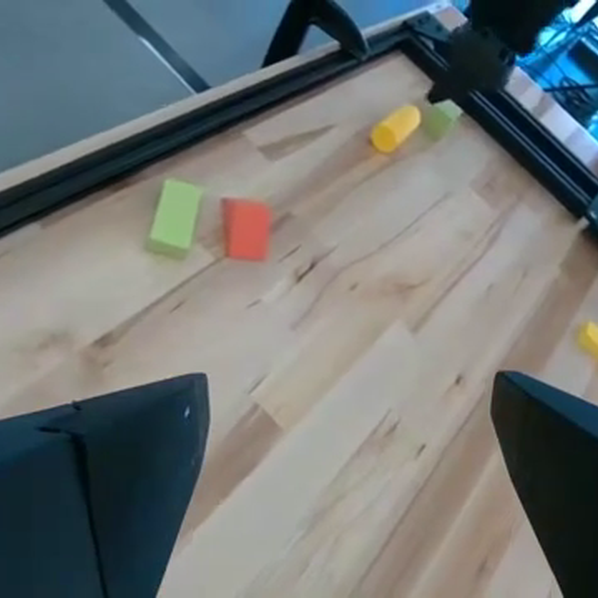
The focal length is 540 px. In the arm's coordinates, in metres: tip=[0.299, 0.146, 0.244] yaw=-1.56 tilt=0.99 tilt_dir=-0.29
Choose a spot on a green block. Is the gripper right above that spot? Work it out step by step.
Green block: pixel (171, 233)
Where the gripper would land: (146, 560)
Error right in the image ≈ -0.019 m, after correcting for the viewing angle (in raw pixels, the point is right of the landing spot)
Error up in the image ≈ 0.215 m
Image right, in the arm's axes = (cos(yaw), sin(yaw)) = (cos(-1.56), sin(-1.56)) = (0.011, -1.000)
Image up, in the arm's axes = (-sin(yaw), cos(yaw)) = (1.000, 0.011)
Move = error right × image right + error up × image up = -0.019 × (0.011, -1.000) + 0.215 × (1.000, 0.011) = (0.215, 0.021) m
New position = tip + move = (0.299, 0.146) + (0.215, 0.021) = (0.514, 0.167) m
Length of the move = √(0.215² + 0.021²) = 0.216 m
Lined up (within 0.02 m)? 0.216 ≥ 0.02, so no
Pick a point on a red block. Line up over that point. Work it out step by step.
Red block: pixel (249, 216)
Where the gripper would land: (146, 560)
Error right in the image ≈ 0.038 m
Error up in the image ≈ 0.249 m
Image right, in the arm's axes = (cos(yaw), sin(yaw)) = (cos(-1.56), sin(-1.56)) = (0.011, -1.000)
Image up, in the arm's axes = (-sin(yaw), cos(yaw)) = (1.000, 0.011)
Move = error right × image right + error up × image up = 0.038 × (0.011, -1.000) + 0.249 × (1.000, 0.011) = (0.249, -0.035) m
New position = tip + move = (0.299, 0.146) + (0.249, -0.035) = (0.548, 0.111) m
Length of the move = √(0.249² + (-0.035)²) = 0.251 m
Lined up before moving (within 0.02 m)? 0.251 ≥ 0.02, so no
